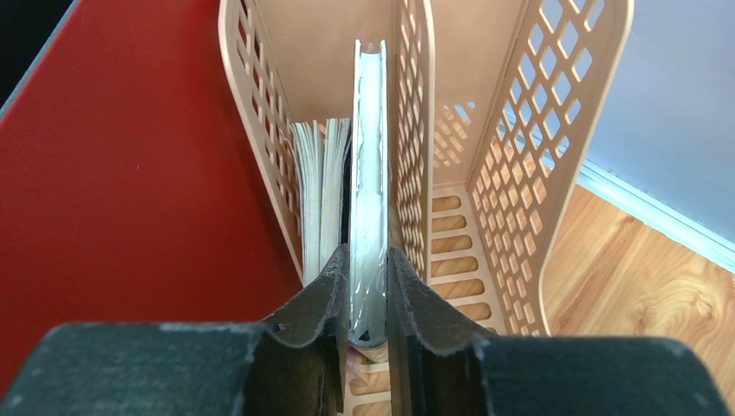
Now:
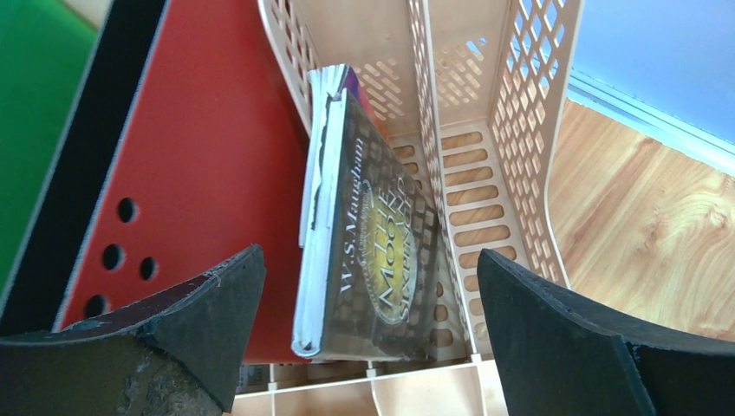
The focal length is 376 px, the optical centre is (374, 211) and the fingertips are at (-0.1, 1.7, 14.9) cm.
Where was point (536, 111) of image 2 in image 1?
[534, 188]
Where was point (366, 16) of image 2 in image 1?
[347, 67]
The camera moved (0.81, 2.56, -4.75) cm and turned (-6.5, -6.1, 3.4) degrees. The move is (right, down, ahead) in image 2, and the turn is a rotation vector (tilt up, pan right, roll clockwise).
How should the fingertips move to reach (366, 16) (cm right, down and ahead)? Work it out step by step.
In image 1: (347, 67)
Lens distortion: small
Corrected for the turn = (347, 67) rotated by (6.5, 6.1, -3.4) degrees = (377, 17)
Disparity in x = 377 - 366 = 11 px
Pixels from centre = 377 - 374 = 3 px
Depth = (focal length * move right - pixels from centre * move ahead) / disparity = (376 * 0.81 - 3 * (-4.75)) / 11 = (304.56 - (-14.25)) / 11 = 318.81 / 11 = 29.0 cm
Right of the camera = (x - centre x) * depth / focal length = (366 - 374) * 29.0 / 376 = -0.6 cm
Down from the camera = (y - centre y) * depth / focal length = (16 - 211) * 29.0 / 376 = -15.0 cm
Offset = (right, down, depth) - fingertips = (-0.6, -15.0, 29.0) - (-0.1, 1.7, 14.9) = (-0.5, -16.7, 14.1) cm
Between the fingers? no
